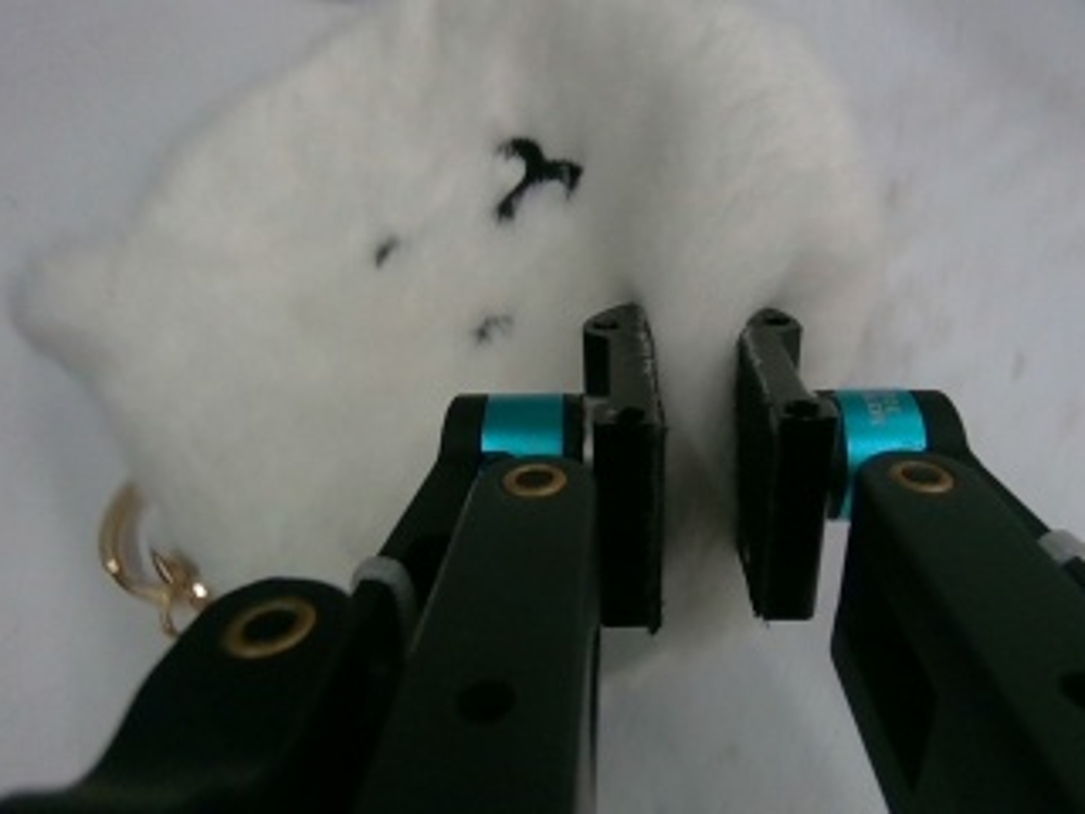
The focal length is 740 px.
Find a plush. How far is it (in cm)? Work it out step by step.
Pixel: (513, 164)
Endpoints: (53, 257), (860, 329)
Size in the image = √((860 − 53)² + (329 − 257)²) = 810 px
True size ≈ 17.3 cm
Depth = focal length × true size ÷ size in the image = 740 × 17.3 ÷ 810 = 15.8 cm
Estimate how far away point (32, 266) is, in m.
0.165
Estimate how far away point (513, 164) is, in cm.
16.1
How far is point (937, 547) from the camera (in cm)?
6.7
